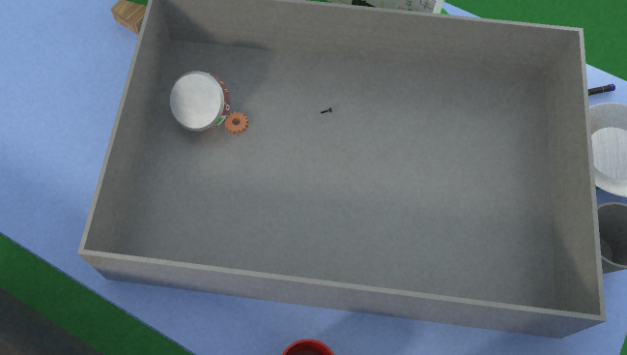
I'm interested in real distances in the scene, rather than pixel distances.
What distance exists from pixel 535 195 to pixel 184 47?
0.57 m

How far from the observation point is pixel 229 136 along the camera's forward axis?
0.88 meters

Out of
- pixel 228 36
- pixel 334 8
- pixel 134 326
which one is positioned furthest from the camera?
pixel 134 326

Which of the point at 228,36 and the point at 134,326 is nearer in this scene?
the point at 228,36

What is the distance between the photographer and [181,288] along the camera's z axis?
779 millimetres

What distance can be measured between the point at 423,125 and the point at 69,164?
526 millimetres

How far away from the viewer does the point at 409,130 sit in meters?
0.89

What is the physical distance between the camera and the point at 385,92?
91.8cm

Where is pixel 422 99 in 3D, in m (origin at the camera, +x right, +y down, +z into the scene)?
(0.166, -0.119, 0.915)

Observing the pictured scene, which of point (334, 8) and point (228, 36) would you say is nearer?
point (334, 8)

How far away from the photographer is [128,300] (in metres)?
0.77

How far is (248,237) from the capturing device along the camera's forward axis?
0.81m

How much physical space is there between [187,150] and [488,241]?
1.457 ft

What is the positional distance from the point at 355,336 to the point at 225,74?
438 millimetres

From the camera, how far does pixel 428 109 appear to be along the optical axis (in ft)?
2.98

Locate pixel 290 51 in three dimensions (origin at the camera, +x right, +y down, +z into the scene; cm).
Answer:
(-3.7, -19.8, 94.0)

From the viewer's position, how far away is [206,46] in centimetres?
94.1

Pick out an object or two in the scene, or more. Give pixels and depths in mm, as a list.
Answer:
- can (199, 101): 840 mm
